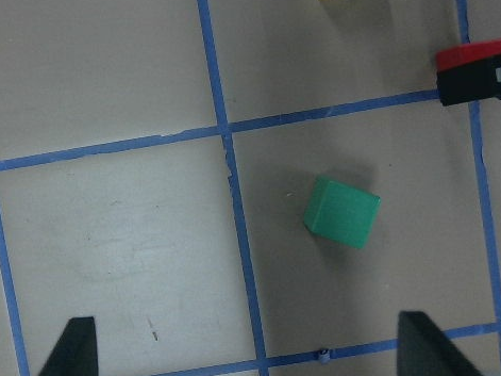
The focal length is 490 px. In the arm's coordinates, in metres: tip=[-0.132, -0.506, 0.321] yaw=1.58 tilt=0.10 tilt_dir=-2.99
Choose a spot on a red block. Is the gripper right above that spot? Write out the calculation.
Red block: at (468, 52)
Spot straight below the gripper: (225, 201)
Offset right in the picture: about 0.211 m
Offset up in the picture: about 0.131 m
Picture right, in the arm's axes = (cos(yaw), sin(yaw)) = (cos(1.58), sin(1.58)) = (-0.009, 1.000)
Picture up, in the arm's axes = (-sin(yaw), cos(yaw)) = (-1.000, -0.009)
Move = offset right * picture right + offset up * picture up = 0.211 * (-0.009, 1.000) + 0.131 * (-1.000, -0.009) = (-0.133, 0.210) m
New position = tip + move = (-0.132, -0.506) + (-0.133, 0.210) = (-0.265, -0.296) m
Distance to move = sqrt((-0.133)^2 + 0.210^2) = 0.249 m
Lined up (within 0.02 m)? 0.249 >= 0.02, so no
